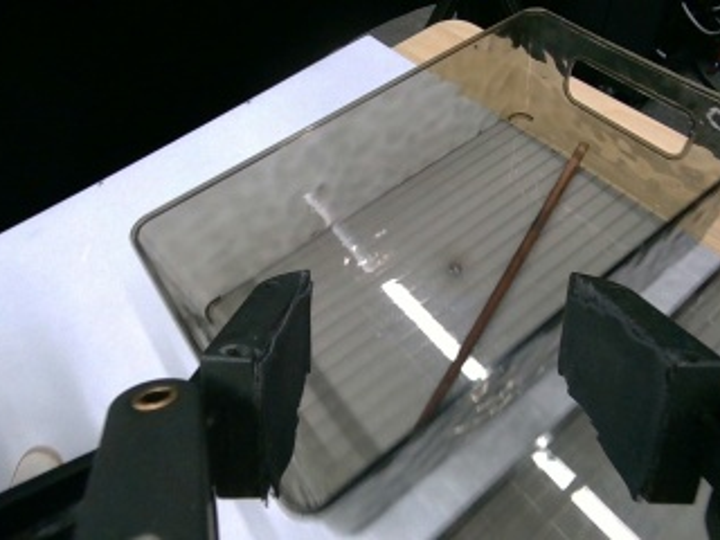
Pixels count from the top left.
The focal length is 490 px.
From where the camera is, is pixel [669, 455] the more distant one compared to pixel [676, 230]?
No.

Estimate the camera's range to pixel [199, 160]. [m]
0.366 m.

What is the depth value of pixel [55, 295] in m?
0.313 m.

How far into the scene is pixel [457, 379], counting from the camera in m?
0.240 m.

Find the distance between pixel [516, 181] and pixel [669, 455]. [m]
0.259 m.

Estimate the real-world distance between pixel [55, 295] and pixel [676, 230]. [m]
0.344 m.

Tell me how far it is between pixel [685, 97] and pixel [199, 160]. [m]
0.310 m.

